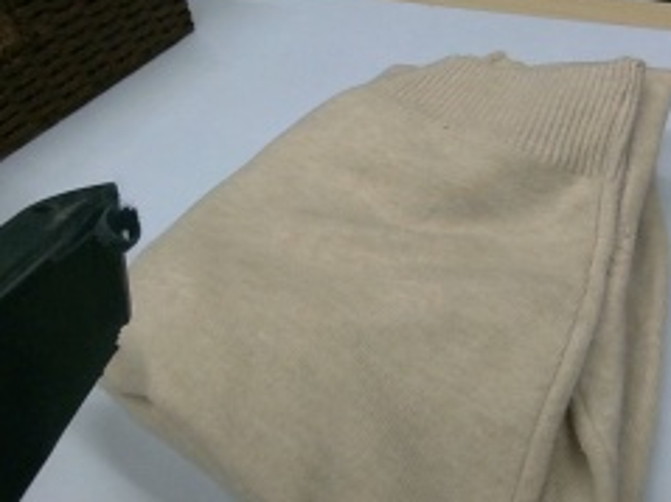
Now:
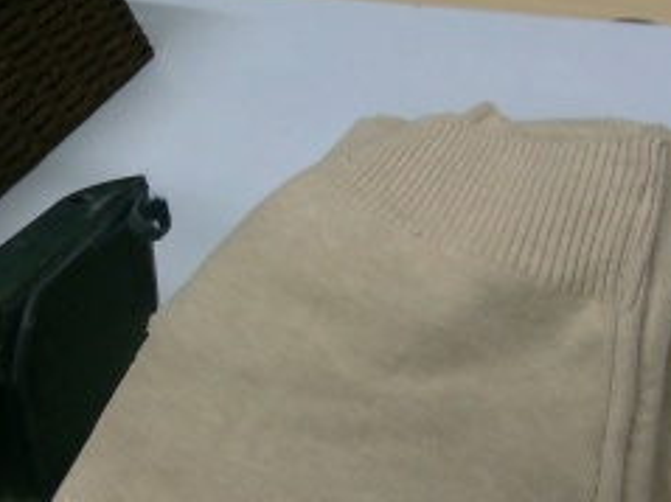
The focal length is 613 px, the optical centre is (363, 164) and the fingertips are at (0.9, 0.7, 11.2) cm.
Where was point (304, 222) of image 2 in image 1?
[353, 118]
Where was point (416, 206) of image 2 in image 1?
[445, 109]
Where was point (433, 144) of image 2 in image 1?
[457, 73]
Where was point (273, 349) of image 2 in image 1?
[327, 200]
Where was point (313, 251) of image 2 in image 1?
[360, 135]
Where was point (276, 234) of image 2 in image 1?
[329, 125]
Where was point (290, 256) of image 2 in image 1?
[340, 140]
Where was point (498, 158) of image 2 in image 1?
[510, 82]
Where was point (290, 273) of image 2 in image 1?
[340, 151]
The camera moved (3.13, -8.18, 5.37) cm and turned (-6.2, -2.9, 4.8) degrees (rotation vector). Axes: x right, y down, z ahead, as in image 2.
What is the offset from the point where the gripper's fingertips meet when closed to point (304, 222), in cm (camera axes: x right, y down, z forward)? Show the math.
Same point in image 1: (353, 118)
Lens distortion: small
Corrected for the turn = (353, 118) rotated by (6.2, 2.9, -4.8) degrees = (377, 50)
Parallax in y = 50 − 222 = -172 px
Pixels from centre = 50 − 164 = -114 px
Depth = (focal length × move down − pixels from centre × move ahead) ÷ parallax = (613 × (-8.18) − (-114) × 5.37) ÷ (-172) = (-5014.34 − (-612.18)) ÷ (-172) = -4402.16 ÷ (-172) = 25.6 cm
Right of the camera = (x − centre x) × depth ÷ focal length = (304 − 363) × 25.6 ÷ 613 = -2.5 cm
Down from the camera = (y − centre y) × depth ÷ focal length = (222 − 164) × 25.6 ÷ 613 = 2.4 cm
Offset = (right, down, depth) − fingertips = (-2.5, 2.4, 25.6) − (0.9, 0.7, 11.2) = (-3.4, 1.7, 14.4) cm
Between the fingers? no
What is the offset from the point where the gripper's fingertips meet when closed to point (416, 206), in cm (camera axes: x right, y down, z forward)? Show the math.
Same point in image 1: (445, 109)
Lens distortion: small
Corrected for the turn = (445, 109) rotated by (6.2, 2.9, -4.8) degrees = (471, 32)
Parallax in y = 32 − 206 = -174 px
Pixels from centre = 32 − 164 = -132 px
Depth = (focal length × move down − pixels from centre × move ahead) ÷ parallax = (613 × (-8.18) − (-132) × 5.37) ÷ (-174) = (-5014.34 − (-708.84)) ÷ (-174) = -4305.5 ÷ (-174) = 24.7 cm
Right of the camera = (x − centre x) × depth ÷ focal length = (416 − 363) × 24.7 ÷ 613 = 2.1 cm
Down from the camera = (y − centre y) × depth ÷ focal length = (206 − 164) × 24.7 ÷ 613 = 1.7 cm
Offset = (right, down, depth) − fingertips = (2.1, 1.7, 24.7) − (0.9, 0.7, 11.2) = (1.2, 1.0, 13.5) cm
Between the fingers? no
